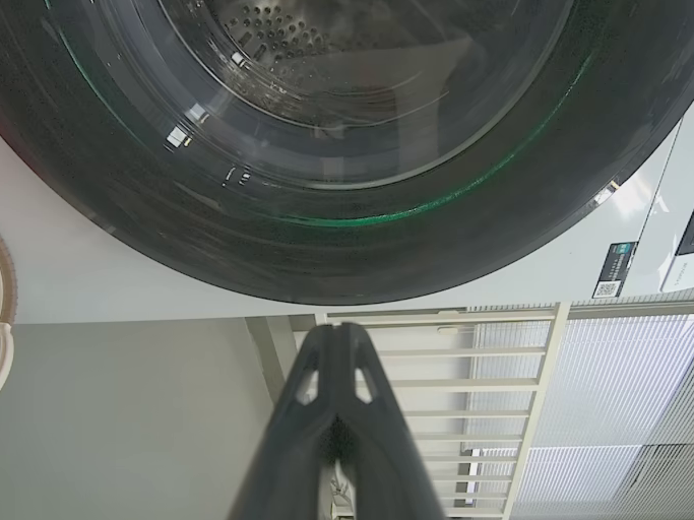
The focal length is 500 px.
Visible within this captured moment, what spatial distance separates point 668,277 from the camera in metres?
0.385

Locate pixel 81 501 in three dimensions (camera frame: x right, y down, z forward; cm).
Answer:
(-42.8, 39.0, 76.1)

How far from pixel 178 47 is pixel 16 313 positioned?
0.292m

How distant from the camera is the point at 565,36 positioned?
31.3 cm

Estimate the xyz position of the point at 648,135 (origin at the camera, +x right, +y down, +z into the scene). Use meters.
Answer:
(0.186, -0.077, 0.311)

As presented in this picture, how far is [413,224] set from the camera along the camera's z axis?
1.296ft

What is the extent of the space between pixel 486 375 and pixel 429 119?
1551 millimetres

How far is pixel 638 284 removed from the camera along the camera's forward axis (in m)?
0.390

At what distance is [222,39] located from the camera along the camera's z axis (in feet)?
1.197

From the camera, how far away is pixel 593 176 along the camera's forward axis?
0.338 m

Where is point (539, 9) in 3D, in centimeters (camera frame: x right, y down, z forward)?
(11.9, -15.5, 31.7)

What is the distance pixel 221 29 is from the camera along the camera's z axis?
1.187ft

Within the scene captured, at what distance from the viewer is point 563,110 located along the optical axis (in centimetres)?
33.1

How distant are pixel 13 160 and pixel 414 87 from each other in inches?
12.16

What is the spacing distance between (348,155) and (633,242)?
8.96 inches

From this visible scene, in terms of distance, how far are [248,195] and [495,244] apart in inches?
7.73

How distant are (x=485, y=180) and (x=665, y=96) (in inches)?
4.63

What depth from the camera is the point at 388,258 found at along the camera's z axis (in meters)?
0.404
